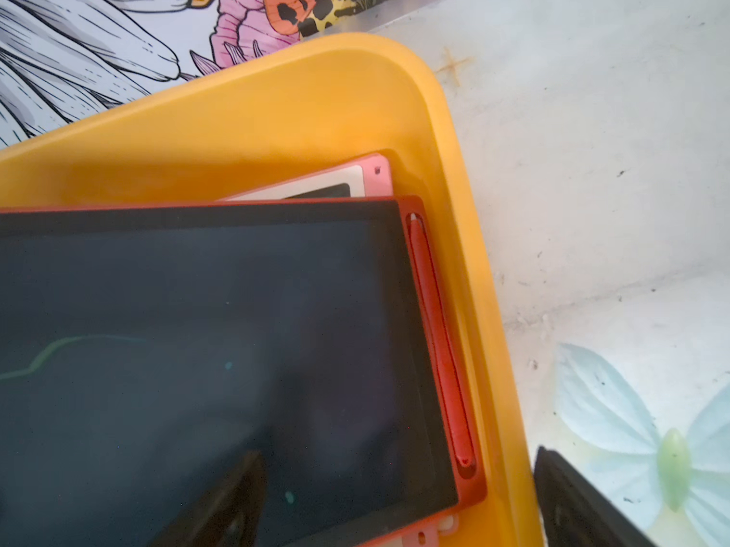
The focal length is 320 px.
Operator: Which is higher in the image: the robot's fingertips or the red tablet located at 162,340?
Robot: the red tablet located at 162,340
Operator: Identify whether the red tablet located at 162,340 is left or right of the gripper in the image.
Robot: left
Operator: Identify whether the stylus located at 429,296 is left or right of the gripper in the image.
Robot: right
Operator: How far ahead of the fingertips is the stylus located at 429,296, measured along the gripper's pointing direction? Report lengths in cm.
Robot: approximately 8.0 centimetres
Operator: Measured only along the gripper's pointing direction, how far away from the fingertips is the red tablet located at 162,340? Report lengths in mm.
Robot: approximately 38 millimetres
